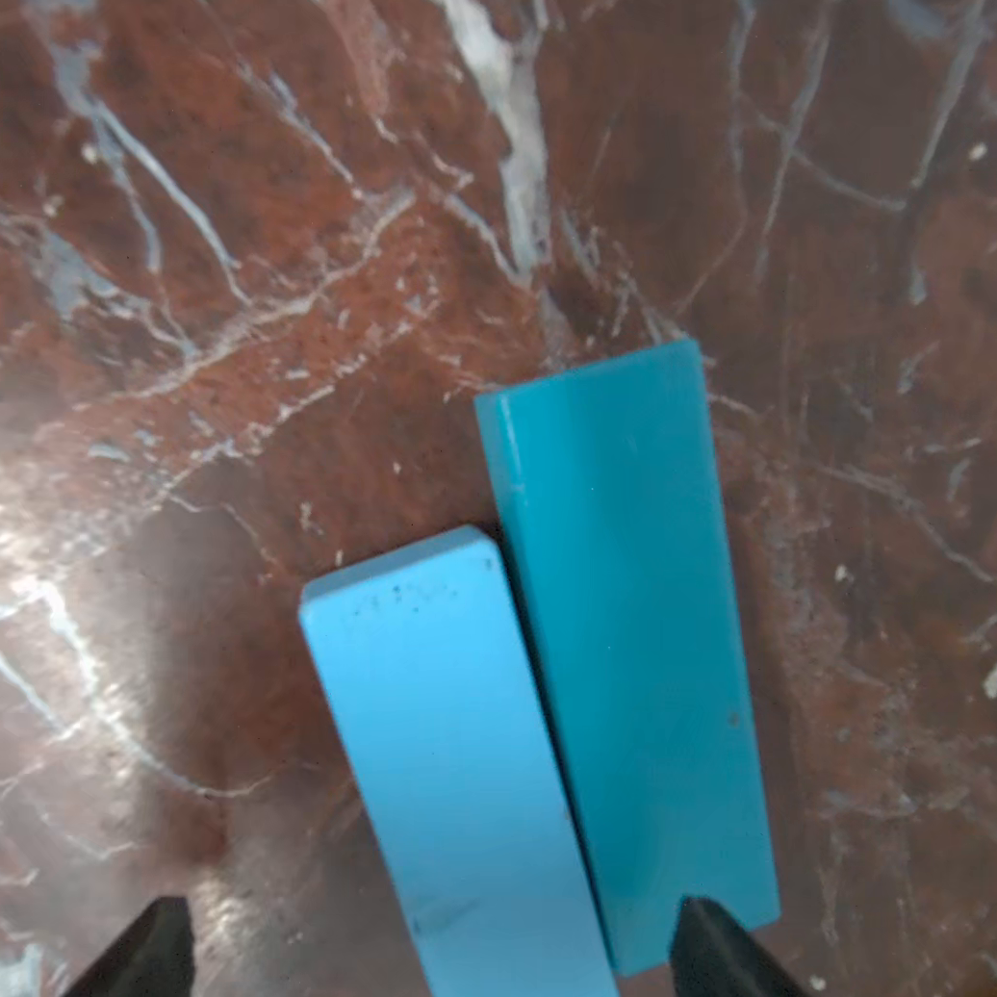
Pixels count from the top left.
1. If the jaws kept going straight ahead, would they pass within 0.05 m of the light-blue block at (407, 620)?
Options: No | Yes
Yes
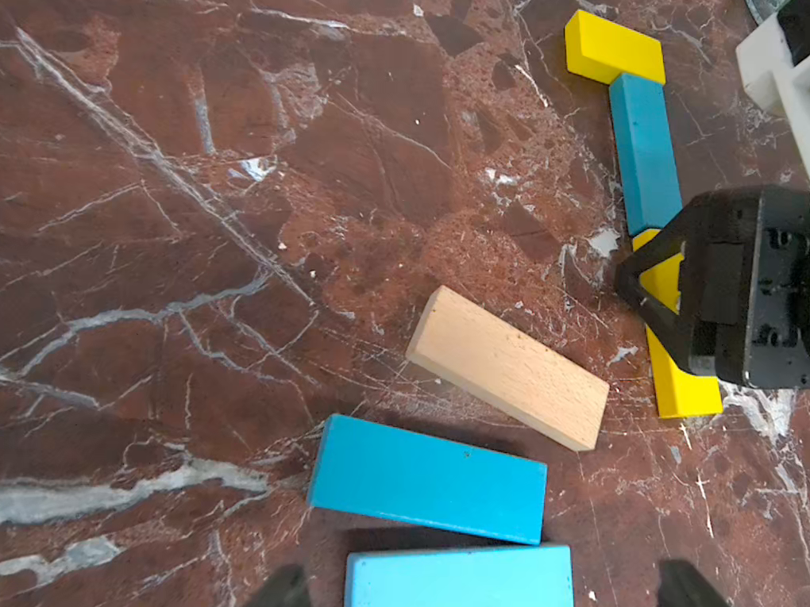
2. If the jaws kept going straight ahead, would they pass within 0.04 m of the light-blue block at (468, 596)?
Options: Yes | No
No
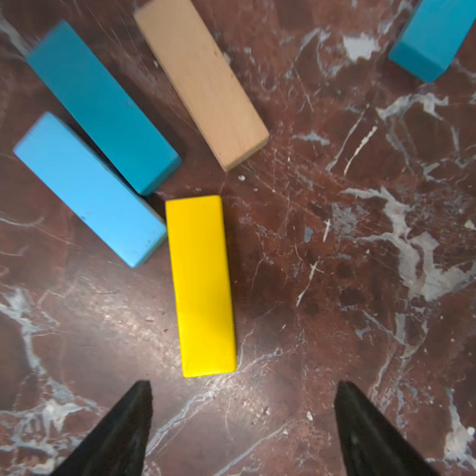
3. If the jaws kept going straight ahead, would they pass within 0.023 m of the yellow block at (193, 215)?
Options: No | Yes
No
